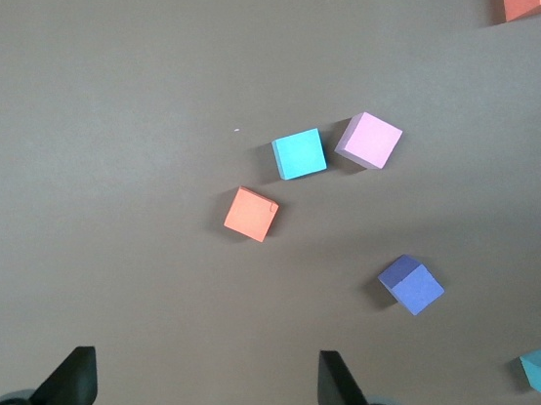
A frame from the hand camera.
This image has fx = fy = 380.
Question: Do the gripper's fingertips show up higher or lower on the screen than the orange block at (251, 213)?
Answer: In the image, the gripper's fingertips appear lower than the orange block at (251, 213).

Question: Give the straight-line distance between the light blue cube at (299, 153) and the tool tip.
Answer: It's 42.5 centimeters.

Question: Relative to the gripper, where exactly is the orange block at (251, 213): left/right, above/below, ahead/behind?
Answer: About 3.9 centimeters to the right, 4.7 centimeters up and 39.6 centimeters forward.

